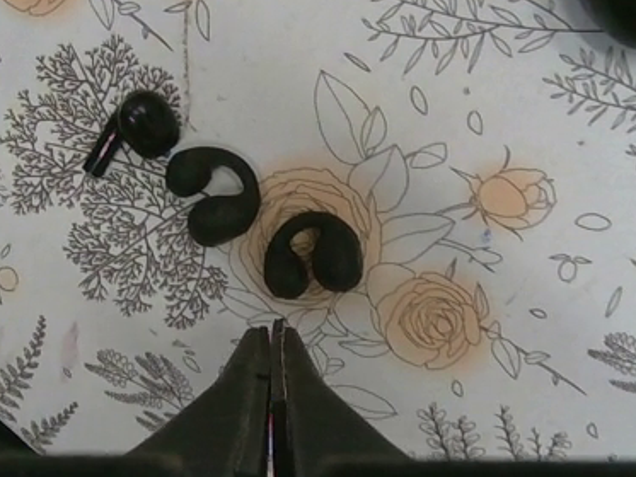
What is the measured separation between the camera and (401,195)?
0.180 m

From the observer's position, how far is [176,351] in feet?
0.633

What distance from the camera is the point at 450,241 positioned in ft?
0.593

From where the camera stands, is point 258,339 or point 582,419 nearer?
point 258,339

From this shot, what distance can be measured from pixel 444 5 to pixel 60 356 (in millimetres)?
147

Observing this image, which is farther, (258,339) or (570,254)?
(570,254)

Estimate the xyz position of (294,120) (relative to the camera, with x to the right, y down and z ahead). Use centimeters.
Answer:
(-0.7, -3.2, 18.0)

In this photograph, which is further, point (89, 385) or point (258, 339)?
point (89, 385)

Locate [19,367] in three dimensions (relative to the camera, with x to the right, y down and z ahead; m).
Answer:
(-0.092, 0.039, 0.199)

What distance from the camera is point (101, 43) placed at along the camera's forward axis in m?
0.183

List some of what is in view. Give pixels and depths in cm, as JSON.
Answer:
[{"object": "floral worktop", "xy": [619, 234], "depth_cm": 17.6}, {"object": "stemmed bud", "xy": [127, 128], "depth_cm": 17.3}]

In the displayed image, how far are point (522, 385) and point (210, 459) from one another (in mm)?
128

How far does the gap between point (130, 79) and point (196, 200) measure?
0.038m

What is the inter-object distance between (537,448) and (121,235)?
0.131m

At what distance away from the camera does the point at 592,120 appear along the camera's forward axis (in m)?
0.173

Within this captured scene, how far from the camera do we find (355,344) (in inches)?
7.37

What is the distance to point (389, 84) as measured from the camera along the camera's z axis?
17.7 cm

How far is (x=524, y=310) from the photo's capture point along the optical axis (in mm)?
181
